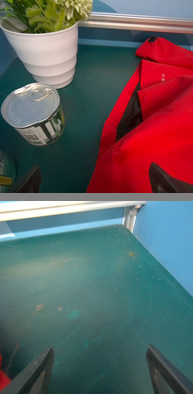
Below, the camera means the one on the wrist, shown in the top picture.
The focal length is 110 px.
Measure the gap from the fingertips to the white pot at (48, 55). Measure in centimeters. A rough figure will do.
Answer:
17 centimeters.
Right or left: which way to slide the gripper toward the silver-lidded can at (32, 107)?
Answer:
Left.
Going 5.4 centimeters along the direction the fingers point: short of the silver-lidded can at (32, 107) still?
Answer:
Yep.
